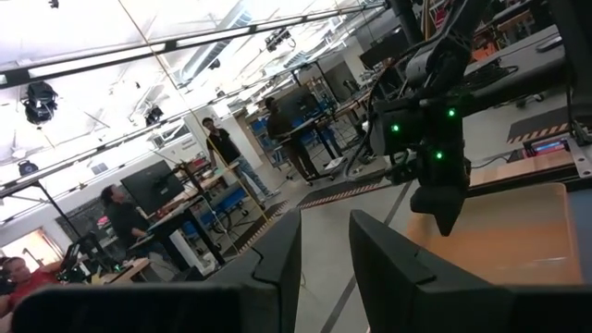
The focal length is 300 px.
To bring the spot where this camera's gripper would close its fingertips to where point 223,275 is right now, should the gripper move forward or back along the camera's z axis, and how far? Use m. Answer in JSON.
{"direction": "back", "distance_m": 0.049}

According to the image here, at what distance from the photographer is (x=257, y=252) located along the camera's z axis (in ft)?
0.23

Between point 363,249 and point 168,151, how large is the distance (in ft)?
17.74

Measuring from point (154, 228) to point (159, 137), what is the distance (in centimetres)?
245.7

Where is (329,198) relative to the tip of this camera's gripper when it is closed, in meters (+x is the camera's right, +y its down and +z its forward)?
(0.402, 0.366, 3.869)

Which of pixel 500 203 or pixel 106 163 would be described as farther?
pixel 106 163

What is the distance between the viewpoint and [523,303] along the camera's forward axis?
0.04 m

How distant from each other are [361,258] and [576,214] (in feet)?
1.89

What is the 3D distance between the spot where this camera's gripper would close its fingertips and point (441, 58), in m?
0.37

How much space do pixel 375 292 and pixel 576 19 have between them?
59.7 centimetres

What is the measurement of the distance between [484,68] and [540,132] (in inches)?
80.46

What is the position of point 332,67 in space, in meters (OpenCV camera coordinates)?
(0.620, -1.872, 5.478)

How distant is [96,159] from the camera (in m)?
4.67

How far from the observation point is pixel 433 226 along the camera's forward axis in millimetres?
636

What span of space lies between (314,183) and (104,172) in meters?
3.35

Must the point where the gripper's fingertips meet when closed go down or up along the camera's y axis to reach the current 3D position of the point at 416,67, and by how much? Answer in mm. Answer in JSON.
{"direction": "up", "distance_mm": 158}

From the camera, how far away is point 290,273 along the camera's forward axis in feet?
0.24

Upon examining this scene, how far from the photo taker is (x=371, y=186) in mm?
3549

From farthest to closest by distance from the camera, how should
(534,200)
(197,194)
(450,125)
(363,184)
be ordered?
(363,184) > (197,194) > (534,200) > (450,125)

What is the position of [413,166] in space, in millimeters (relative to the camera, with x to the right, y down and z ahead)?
(164, -5, 430)

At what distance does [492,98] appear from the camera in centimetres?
86.7

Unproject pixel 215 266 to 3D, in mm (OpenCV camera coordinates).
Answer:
(-956, 1115, 3418)

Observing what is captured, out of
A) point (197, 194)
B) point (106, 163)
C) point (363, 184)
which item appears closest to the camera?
point (197, 194)

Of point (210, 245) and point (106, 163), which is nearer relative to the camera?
point (210, 245)

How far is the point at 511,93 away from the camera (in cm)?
83.3

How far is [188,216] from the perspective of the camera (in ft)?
11.14

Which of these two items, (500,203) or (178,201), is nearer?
(500,203)
